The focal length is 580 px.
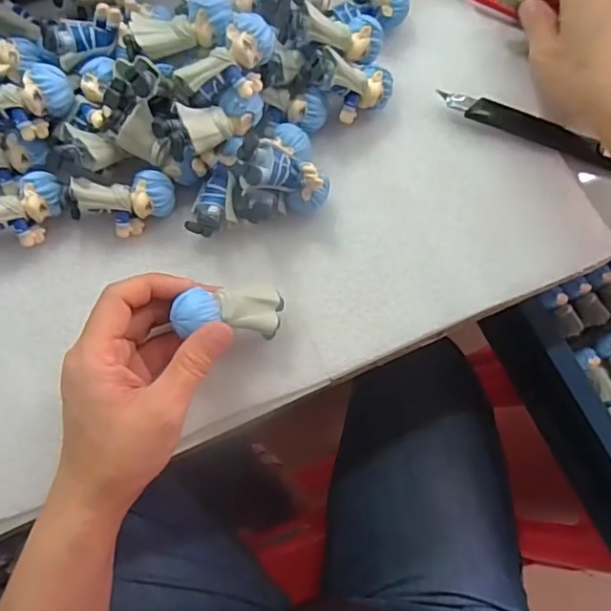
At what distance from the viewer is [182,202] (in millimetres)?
350

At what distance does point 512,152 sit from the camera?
37.4 centimetres

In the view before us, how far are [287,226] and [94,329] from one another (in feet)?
0.450

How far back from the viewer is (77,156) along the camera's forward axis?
31.5 cm

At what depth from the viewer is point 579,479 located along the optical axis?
1.871ft

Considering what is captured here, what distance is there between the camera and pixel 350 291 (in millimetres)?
349

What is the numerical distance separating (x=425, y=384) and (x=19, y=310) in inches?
16.23

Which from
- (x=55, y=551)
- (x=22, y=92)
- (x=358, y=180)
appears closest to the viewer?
(x=55, y=551)

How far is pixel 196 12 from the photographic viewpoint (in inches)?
12.54

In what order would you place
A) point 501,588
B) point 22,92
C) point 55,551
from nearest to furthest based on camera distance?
point 55,551
point 22,92
point 501,588

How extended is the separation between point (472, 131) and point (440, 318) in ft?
0.422

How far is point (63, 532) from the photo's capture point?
0.269 meters

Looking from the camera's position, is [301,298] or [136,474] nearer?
[136,474]

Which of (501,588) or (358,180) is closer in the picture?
(358,180)

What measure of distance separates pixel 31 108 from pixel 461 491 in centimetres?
44.5

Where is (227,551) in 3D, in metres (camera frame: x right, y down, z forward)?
(-0.074, 0.233, 0.545)

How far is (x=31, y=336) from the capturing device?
0.329 meters

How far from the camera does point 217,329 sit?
11.37 inches

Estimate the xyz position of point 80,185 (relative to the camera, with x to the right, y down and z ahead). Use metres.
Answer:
(-0.127, -0.068, 0.323)

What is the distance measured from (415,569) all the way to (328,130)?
36.1cm

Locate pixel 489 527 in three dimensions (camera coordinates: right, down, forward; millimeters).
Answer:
(162, 196, 510)

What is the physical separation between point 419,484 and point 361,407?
11.6 centimetres
